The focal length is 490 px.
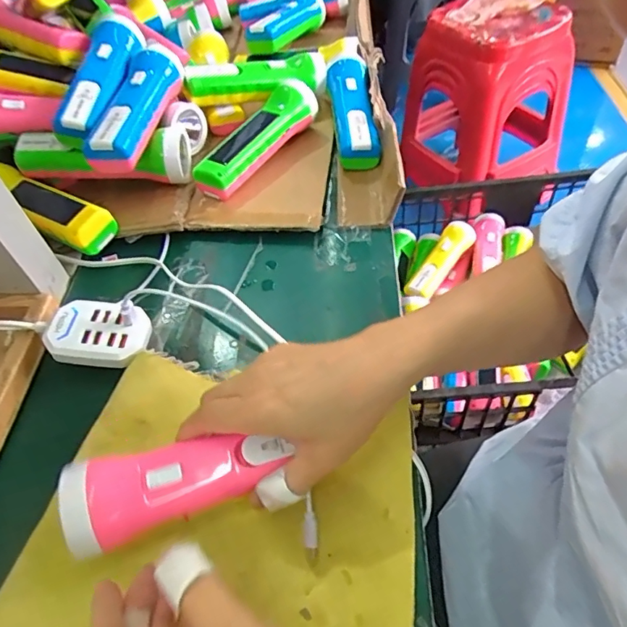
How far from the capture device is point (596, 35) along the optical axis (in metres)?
1.920

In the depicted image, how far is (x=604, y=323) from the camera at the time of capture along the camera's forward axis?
25.4cm

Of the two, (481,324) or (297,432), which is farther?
(481,324)

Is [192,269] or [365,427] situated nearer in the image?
[365,427]

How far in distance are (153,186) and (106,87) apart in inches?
3.86

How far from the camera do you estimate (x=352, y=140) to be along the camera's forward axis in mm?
494

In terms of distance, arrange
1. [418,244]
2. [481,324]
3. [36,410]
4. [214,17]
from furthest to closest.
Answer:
[418,244] → [214,17] → [36,410] → [481,324]

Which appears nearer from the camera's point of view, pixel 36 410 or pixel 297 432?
pixel 297 432

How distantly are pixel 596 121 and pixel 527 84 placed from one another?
93.5 cm

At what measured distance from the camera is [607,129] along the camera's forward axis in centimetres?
194.3

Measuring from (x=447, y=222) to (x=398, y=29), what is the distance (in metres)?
1.187

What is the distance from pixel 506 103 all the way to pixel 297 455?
48.34 inches

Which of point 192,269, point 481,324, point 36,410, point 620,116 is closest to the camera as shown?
point 481,324

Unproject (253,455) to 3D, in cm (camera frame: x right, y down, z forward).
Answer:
(-3.6, 8.5, 29.8)

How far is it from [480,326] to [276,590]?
0.656 ft

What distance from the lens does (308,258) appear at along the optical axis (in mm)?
452

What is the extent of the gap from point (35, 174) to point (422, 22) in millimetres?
1864

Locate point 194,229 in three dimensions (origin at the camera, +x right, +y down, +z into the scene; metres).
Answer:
(-0.115, -0.081, 0.476)

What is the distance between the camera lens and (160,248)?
464 millimetres

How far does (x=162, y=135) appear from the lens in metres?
0.484

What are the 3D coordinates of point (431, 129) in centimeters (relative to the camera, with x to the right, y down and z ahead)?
(38.2, -59.4, 159.6)

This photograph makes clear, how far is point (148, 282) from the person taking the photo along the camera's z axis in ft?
1.468

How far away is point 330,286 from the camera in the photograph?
1.419ft
